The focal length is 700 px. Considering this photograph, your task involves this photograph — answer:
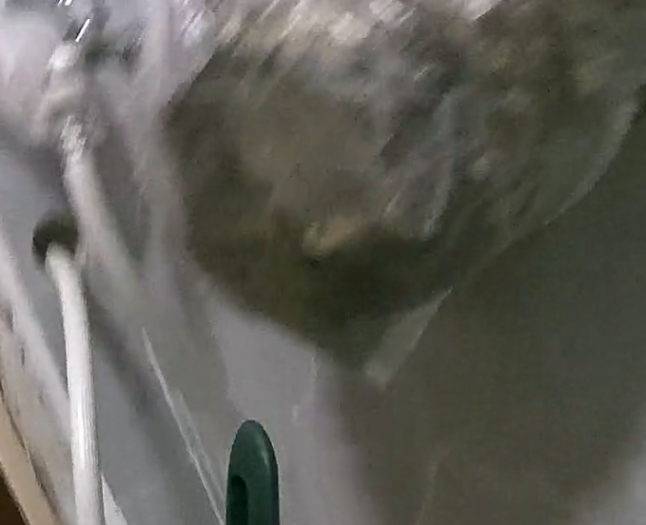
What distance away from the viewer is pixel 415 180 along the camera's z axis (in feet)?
0.745

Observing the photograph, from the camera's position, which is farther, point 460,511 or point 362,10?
point 460,511

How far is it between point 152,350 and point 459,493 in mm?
278

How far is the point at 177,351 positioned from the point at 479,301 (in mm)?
261

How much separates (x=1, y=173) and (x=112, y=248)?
0.179 metres

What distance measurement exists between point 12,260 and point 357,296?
14.18 inches

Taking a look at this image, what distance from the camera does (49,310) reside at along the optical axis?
0.528 m

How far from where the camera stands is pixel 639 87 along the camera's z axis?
23.0 centimetres

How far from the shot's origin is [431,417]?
424 mm

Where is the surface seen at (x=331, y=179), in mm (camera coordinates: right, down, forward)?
(3, -27, 231)

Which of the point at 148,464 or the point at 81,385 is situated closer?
the point at 81,385

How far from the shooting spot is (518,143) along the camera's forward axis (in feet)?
0.717

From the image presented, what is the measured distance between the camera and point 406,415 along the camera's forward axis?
0.434 m

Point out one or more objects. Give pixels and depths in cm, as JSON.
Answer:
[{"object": "dark handle", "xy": [251, 506], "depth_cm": 11.7}]

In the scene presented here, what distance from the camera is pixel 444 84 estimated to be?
21.2cm

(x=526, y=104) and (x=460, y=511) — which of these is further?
(x=460, y=511)

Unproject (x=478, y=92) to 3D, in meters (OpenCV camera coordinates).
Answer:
(0.048, -0.053, 0.211)

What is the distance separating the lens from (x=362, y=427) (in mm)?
458
